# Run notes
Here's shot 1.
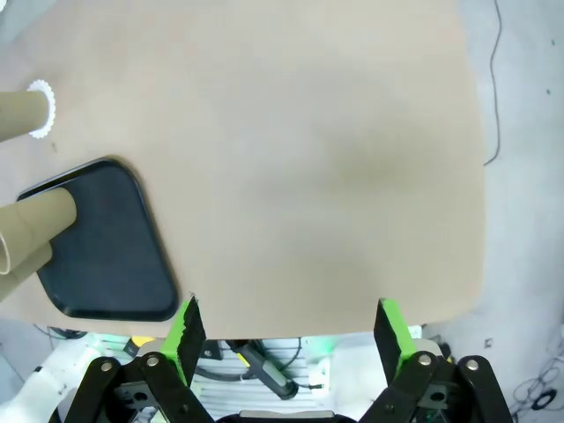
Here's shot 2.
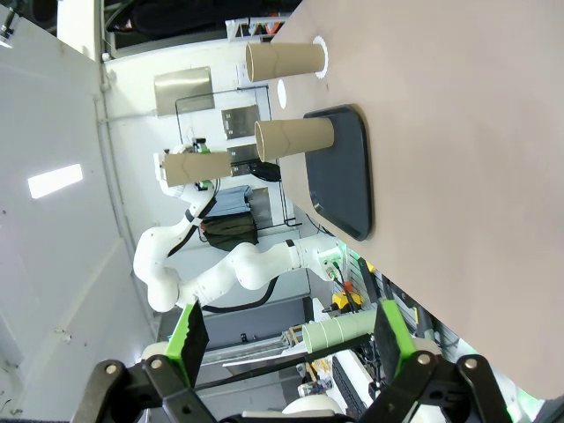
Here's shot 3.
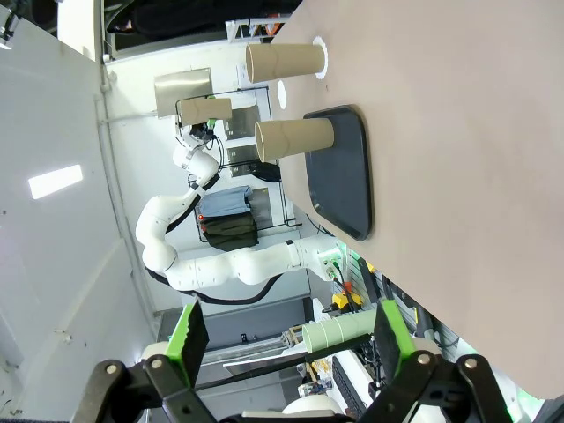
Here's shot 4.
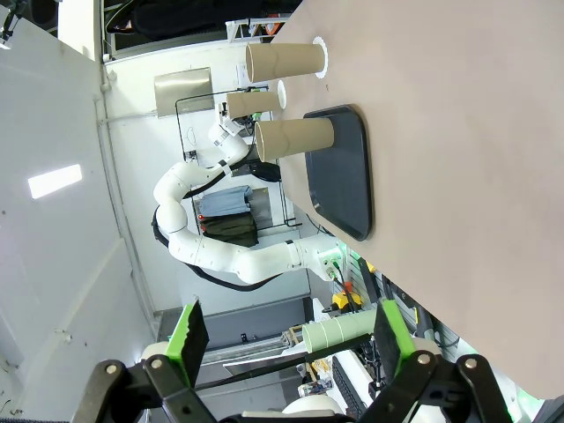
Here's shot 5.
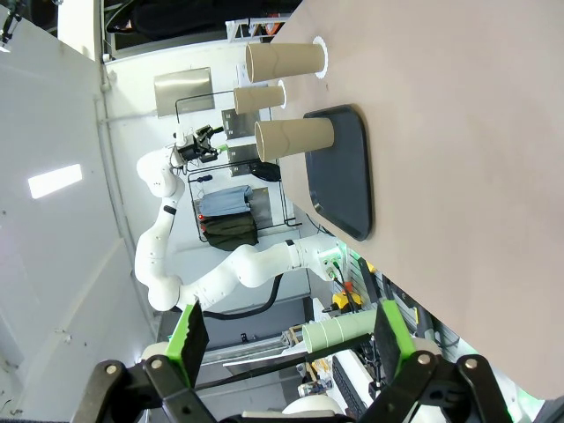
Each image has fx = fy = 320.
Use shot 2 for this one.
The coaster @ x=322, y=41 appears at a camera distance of 600 mm.
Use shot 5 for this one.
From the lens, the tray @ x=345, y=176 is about 648 mm away.
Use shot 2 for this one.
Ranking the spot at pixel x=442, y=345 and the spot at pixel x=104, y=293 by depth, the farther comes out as the spot at pixel x=104, y=293.
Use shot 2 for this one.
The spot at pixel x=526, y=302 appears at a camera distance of 250 mm.
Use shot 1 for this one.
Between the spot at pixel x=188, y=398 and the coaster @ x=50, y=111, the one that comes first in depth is the spot at pixel x=188, y=398.
